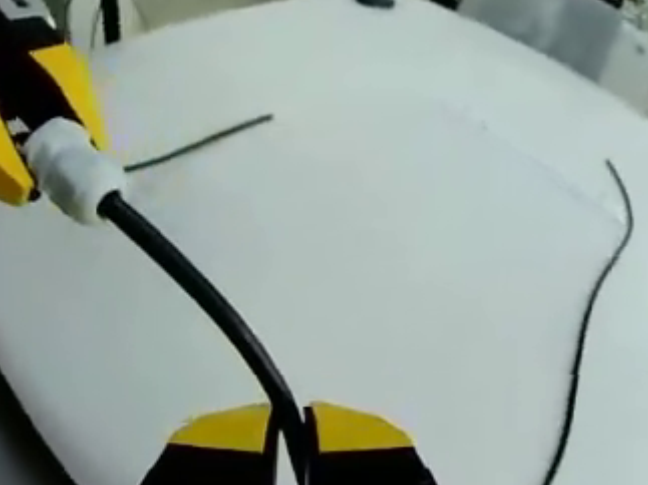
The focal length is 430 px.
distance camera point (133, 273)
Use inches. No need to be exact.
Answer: 12 inches
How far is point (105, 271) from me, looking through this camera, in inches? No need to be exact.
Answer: 11 inches
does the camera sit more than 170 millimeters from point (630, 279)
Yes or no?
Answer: Yes
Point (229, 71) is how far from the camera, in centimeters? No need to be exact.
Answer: 53 centimeters
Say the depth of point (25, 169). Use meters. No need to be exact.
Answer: 0.10 meters
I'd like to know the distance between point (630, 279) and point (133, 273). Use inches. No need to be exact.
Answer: 20 inches
